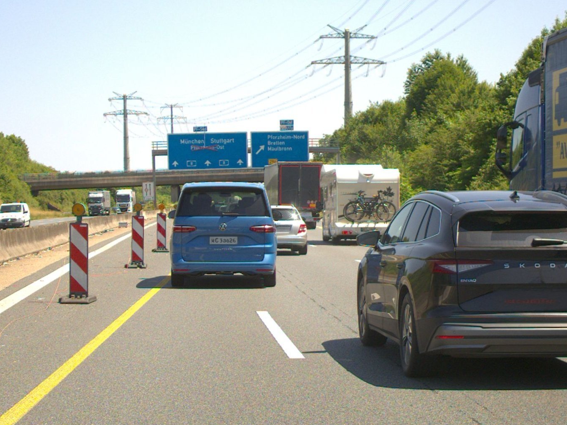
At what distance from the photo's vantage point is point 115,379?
12.3 meters

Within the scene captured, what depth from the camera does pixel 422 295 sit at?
40.3 ft

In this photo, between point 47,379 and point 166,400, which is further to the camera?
point 47,379

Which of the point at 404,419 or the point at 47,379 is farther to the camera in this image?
the point at 47,379

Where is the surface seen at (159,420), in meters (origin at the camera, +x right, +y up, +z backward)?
(-0.87, -1.44, -10.04)

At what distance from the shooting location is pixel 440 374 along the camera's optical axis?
38.4ft

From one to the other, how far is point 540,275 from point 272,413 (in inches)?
93.5

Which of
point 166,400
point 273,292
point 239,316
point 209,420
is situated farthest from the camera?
point 273,292

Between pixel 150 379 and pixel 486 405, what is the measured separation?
3049 mm

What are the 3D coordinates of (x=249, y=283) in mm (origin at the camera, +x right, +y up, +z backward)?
(-642, -1312, -26733)

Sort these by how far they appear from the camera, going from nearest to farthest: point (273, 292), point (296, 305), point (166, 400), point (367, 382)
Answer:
point (166, 400) < point (367, 382) < point (296, 305) < point (273, 292)

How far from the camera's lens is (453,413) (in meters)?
10.5

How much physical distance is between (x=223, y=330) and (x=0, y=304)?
5.12m

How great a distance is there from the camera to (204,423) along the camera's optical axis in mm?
9889

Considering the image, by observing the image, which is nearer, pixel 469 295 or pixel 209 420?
pixel 209 420

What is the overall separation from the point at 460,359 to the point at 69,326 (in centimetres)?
721

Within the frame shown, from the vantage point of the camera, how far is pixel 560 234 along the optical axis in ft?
37.1

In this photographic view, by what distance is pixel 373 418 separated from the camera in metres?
10.2

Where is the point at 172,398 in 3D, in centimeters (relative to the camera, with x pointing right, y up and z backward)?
(-87, -144, -1124)

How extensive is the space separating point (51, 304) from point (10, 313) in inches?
78.3

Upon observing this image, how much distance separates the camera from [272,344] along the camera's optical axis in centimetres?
1545

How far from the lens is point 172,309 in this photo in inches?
806

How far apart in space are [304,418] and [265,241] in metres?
14.6
